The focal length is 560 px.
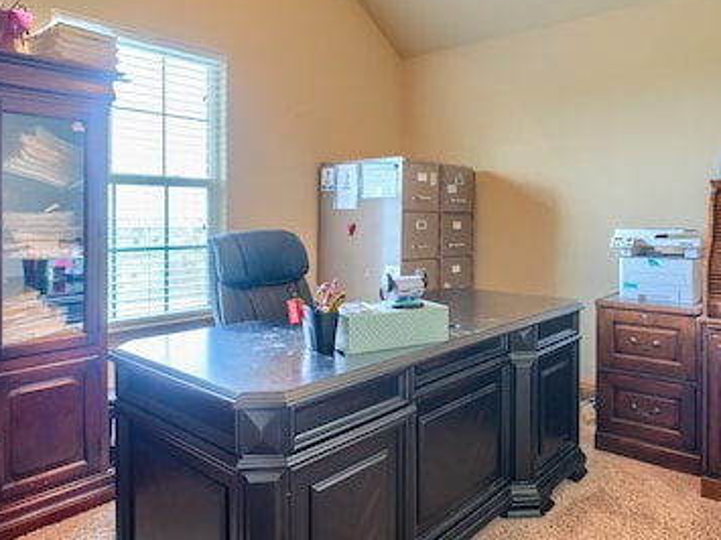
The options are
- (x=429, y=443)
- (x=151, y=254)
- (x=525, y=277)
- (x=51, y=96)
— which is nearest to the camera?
(x=429, y=443)

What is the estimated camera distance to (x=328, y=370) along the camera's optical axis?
5.10 feet

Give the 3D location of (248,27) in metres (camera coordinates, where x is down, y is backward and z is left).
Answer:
(-1.62, -3.76, 0.72)

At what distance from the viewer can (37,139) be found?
249cm

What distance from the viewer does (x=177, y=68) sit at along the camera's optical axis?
351 cm

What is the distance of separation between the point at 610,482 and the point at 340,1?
380 centimetres

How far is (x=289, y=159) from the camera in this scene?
4.07 m

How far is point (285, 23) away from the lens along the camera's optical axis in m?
3.96

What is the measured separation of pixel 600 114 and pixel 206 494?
135 inches

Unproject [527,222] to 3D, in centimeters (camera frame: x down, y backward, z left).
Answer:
(-37, -416, -128)

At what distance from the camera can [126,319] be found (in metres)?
3.39

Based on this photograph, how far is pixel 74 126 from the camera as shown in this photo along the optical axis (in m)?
2.55

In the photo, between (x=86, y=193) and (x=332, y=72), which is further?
(x=332, y=72)

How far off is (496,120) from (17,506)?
146 inches

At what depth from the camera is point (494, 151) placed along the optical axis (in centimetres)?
431

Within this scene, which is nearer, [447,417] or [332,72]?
[447,417]

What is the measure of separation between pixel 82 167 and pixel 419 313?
1.72 m

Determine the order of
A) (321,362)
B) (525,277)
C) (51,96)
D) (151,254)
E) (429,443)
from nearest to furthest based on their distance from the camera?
(321,362) < (429,443) < (51,96) < (151,254) < (525,277)

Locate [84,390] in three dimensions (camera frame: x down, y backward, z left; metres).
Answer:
(0.52, -2.63, 1.20)

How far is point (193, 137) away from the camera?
3.64m

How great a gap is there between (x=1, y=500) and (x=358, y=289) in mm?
2302

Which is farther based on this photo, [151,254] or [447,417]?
[151,254]

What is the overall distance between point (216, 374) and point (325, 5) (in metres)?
3.52
